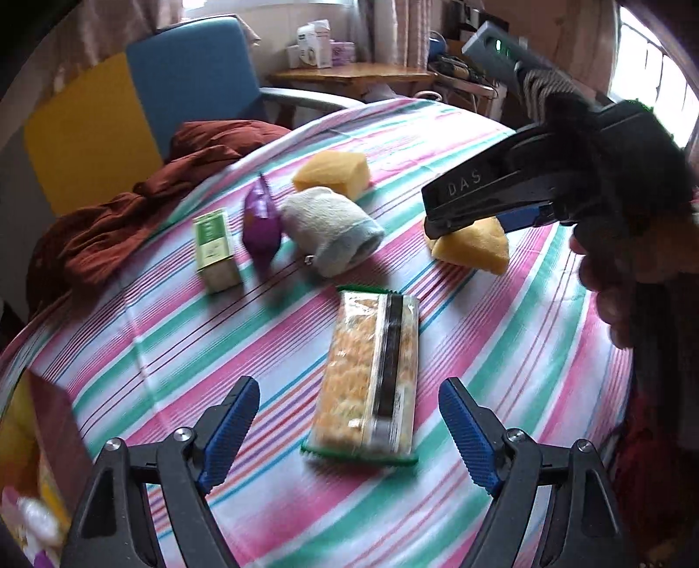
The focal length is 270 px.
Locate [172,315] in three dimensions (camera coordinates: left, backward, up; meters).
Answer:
(0.141, -0.183, -0.008)

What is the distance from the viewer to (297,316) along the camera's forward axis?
0.598ft

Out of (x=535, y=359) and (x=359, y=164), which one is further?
(x=359, y=164)

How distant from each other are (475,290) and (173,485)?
8.33 inches

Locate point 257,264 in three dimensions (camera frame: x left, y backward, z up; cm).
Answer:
(7.5, -21.0, 3.4)

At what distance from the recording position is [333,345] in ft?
0.51

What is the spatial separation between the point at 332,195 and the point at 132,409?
226 millimetres

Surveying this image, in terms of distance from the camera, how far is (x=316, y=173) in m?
0.23

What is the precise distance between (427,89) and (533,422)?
4.544 ft

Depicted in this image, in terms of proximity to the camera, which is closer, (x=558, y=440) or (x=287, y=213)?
(x=558, y=440)

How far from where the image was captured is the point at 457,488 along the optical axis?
0.12m

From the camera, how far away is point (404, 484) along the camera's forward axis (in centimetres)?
12.1

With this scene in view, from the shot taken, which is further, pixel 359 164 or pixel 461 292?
pixel 359 164

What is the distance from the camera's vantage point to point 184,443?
0.06 m

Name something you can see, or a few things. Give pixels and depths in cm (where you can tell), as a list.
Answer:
- wooden side table (349, 76): 64.0 cm
- blue armchair (192, 83)
- rust-red blanket (130, 218): 21.9 cm

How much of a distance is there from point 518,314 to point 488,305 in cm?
2.7

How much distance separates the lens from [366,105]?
0.39 meters

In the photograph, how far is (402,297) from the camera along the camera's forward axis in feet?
0.56
